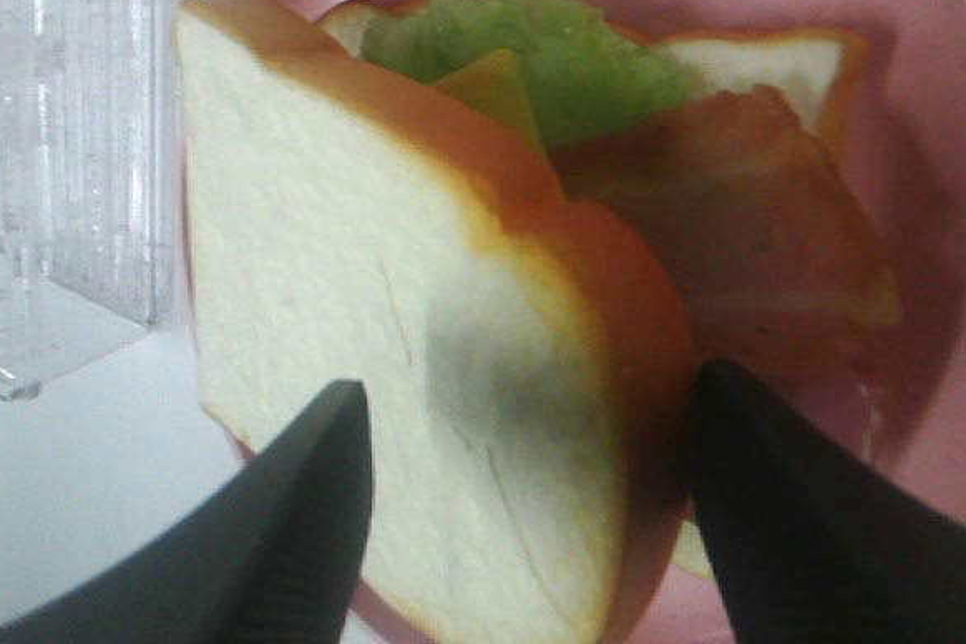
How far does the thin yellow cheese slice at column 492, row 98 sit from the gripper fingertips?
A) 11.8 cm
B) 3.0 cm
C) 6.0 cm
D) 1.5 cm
C
